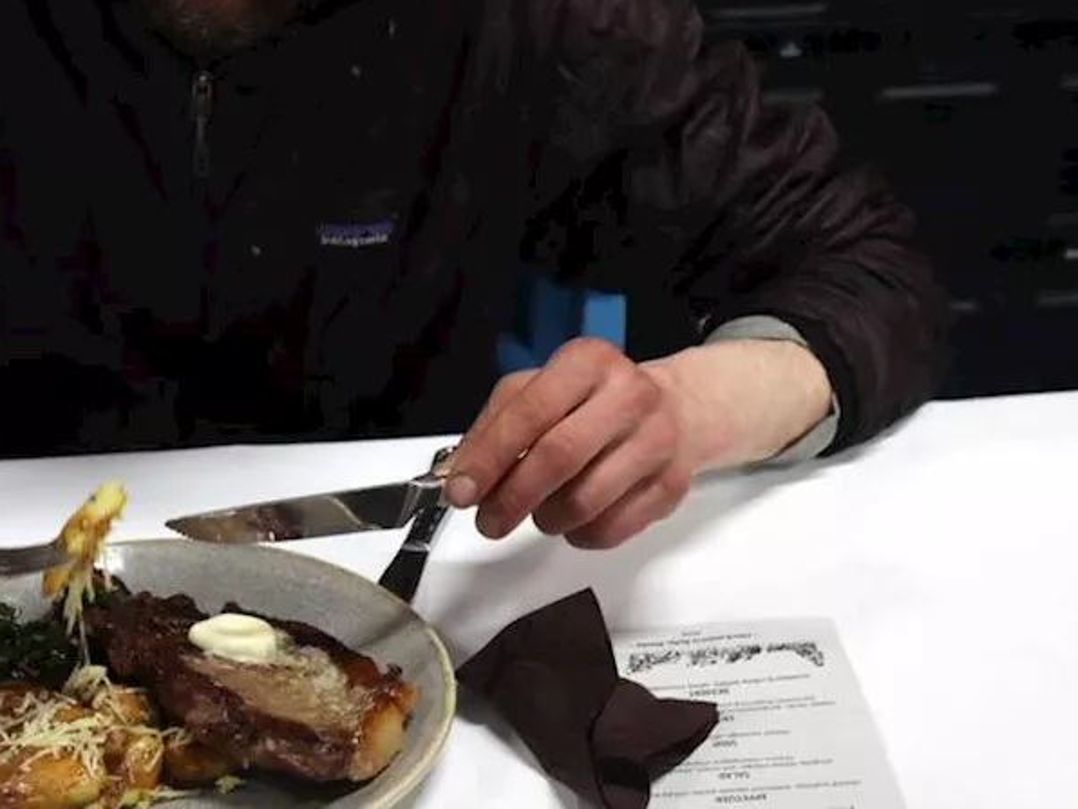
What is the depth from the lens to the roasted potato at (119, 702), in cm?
104.3
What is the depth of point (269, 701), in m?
1.025
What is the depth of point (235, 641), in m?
1.074
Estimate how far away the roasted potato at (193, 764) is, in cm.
101.3
